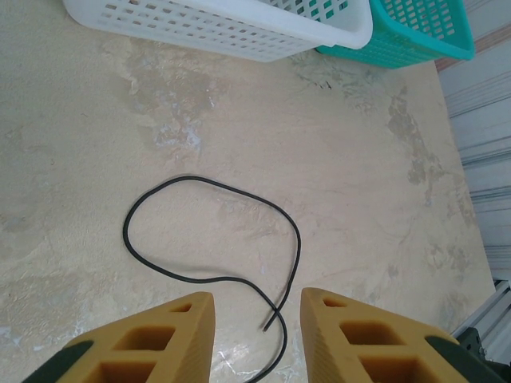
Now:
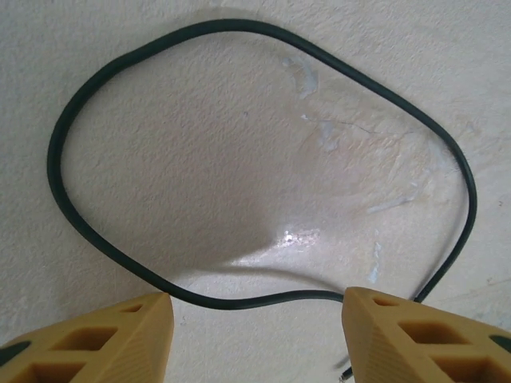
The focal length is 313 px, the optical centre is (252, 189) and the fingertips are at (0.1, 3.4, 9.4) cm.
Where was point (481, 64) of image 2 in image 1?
[284, 176]
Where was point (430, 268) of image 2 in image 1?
[290, 266]
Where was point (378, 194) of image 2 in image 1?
[254, 230]
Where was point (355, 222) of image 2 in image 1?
[247, 243]
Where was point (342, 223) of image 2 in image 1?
[242, 243]
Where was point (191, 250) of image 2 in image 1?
[180, 255]
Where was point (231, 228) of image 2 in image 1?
[196, 245]
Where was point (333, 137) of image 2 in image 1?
[231, 207]
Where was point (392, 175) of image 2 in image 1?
[259, 221]
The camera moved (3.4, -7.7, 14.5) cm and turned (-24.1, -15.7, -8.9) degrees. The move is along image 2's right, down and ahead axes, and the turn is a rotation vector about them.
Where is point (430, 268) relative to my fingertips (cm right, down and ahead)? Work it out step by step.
Same point in image 1: (290, 266)
Lens distortion: small
Without the rotation = (290, 266) rotated by (24.1, 15.7, 8.9) degrees = (379, 145)
Parallax in y = 145 - 268 = -123 px
Pixels from centre = 145 - 189 = -44 px
Depth = (focal length * move down - pixels from centre * move ahead) / parallax = (313 * (-7.7) - (-44) * 14.5) / (-123) = (-2410.1 - (-638)) / (-123) = -1772.1 / (-123) = 14.4 cm
Right of the camera = (x - centre x) * depth / focal length = (430 - 252) * 14.4 / 313 = 8.2 cm
Down from the camera = (y - centre y) * depth / focal length = (268 - 189) * 14.4 / 313 = 3.6 cm
From the fingertips = (right, down, depth) - fingertips = (8.2, 3.6, 14.4) - (0.1, 3.4, 9.4) = (8.1, 0.2, 5.0) cm
Is that point where the fingertips would close? no
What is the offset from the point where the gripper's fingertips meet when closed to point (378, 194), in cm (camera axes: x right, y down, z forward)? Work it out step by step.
Same point in image 1: (254, 230)
Lens distortion: small
Without the rotation = (254, 230) rotated by (24.1, 15.7, 8.9) degrees = (349, 101)
Parallax in y = 101 - 194 = -93 px
Pixels from centre = 101 - 189 = -88 px
Depth = (focal length * move down - pixels from centre * move ahead) / parallax = (313 * (-7.7) - (-88) * 14.5) / (-93) = (-2410.1 - (-1276)) / (-93) = -1134.1 / (-93) = 12.2 cm
Right of the camera = (x - centre x) * depth / focal length = (378 - 252) * 12.2 / 313 = 4.9 cm
Down from the camera = (y - centre y) * depth / focal length = (194 - 189) * 12.2 / 313 = 0.2 cm
From the fingertips = (right, down, depth) - fingertips = (4.9, 0.2, 12.2) - (0.1, 3.4, 9.4) = (4.8, -3.2, 2.8) cm
Is that point where the fingertips would close? no
